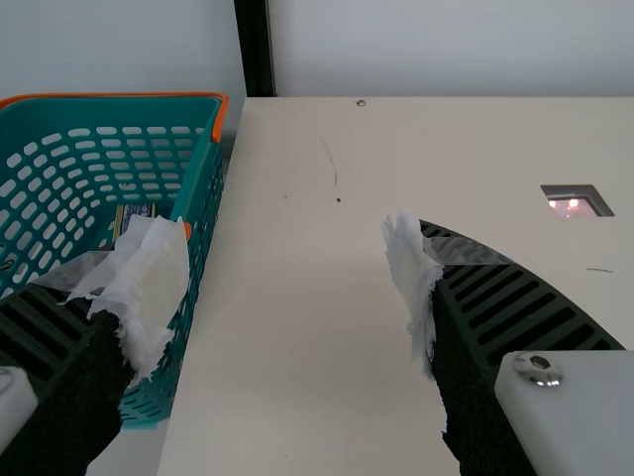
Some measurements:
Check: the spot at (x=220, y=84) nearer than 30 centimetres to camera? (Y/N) N
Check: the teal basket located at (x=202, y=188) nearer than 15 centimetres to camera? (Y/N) N
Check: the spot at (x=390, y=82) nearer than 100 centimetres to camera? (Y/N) Y
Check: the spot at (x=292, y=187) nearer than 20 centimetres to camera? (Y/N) N
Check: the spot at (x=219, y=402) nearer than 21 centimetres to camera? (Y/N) N
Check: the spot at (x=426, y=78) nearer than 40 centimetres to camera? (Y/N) N
